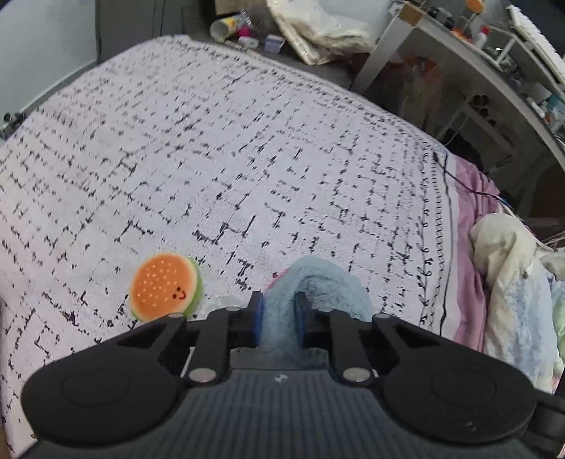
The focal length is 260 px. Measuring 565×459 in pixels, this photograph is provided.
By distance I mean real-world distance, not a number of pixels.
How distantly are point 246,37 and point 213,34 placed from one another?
3.63 inches

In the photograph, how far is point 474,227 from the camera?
0.323m

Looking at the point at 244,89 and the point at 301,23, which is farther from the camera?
the point at 301,23

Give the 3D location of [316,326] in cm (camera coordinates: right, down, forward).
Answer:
(1.5, 3.6, 10.0)

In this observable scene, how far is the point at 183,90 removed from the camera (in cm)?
32.6

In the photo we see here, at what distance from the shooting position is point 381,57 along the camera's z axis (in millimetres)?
450

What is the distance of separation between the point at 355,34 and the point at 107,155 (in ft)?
1.982

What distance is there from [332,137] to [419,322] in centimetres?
25.9

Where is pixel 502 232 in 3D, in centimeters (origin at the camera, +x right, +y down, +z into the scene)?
(30.6, -0.4, 26.4)

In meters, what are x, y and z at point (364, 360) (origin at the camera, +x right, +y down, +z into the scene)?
(0.024, 0.036, 0.066)

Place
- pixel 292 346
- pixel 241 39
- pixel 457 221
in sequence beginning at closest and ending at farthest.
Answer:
1. pixel 292 346
2. pixel 457 221
3. pixel 241 39

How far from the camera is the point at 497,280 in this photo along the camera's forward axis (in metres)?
0.246

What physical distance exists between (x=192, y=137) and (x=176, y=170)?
0.181 ft

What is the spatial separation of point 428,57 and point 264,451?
898mm

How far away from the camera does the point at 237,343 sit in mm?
97

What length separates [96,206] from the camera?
208 mm

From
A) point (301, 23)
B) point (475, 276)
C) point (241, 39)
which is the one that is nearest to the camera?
point (475, 276)

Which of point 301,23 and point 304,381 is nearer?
point 304,381

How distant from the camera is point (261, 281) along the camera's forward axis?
0.213m

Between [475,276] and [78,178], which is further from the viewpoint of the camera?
[475,276]

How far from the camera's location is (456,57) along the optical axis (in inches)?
19.98

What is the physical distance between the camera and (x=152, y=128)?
27.4 centimetres

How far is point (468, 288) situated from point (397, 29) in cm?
46.4
